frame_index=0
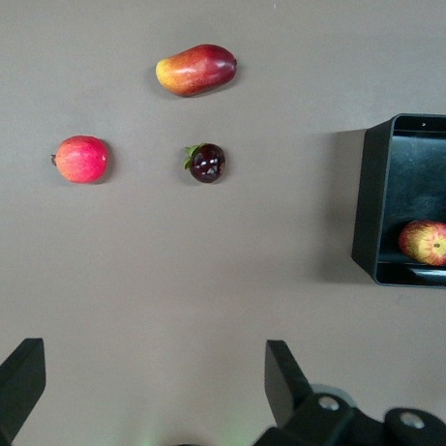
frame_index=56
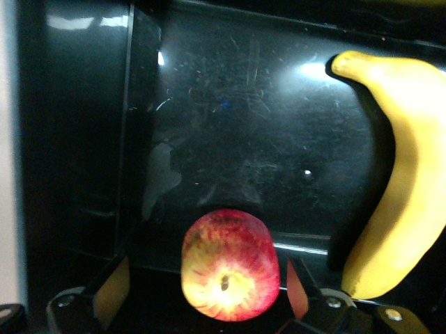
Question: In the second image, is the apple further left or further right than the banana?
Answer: left

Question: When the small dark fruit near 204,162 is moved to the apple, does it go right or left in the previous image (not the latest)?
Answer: right

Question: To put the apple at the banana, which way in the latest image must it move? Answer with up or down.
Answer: up

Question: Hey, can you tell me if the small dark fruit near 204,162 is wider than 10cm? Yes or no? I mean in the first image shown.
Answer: No

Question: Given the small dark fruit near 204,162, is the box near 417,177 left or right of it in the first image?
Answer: right

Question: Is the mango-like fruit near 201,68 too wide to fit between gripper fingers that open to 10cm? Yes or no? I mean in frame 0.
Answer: No

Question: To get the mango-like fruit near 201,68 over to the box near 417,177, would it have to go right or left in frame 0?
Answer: right

